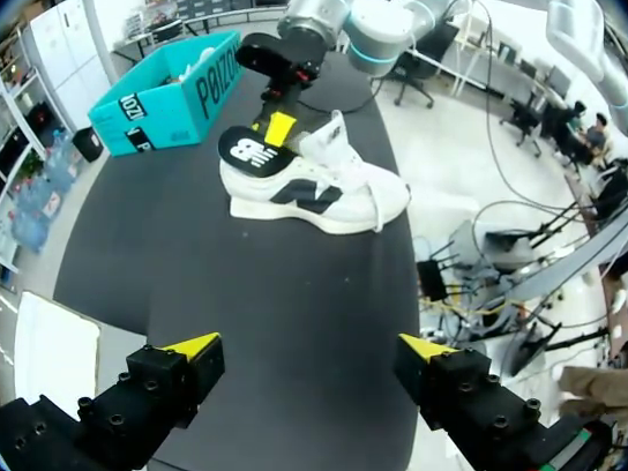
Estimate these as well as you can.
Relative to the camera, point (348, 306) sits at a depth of 32.1 cm.
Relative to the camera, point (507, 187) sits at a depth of 158.7 cm.
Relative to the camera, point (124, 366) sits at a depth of 24.3 cm.
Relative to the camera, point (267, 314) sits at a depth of 30.9 cm.
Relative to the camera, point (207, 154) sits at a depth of 44.5 cm.
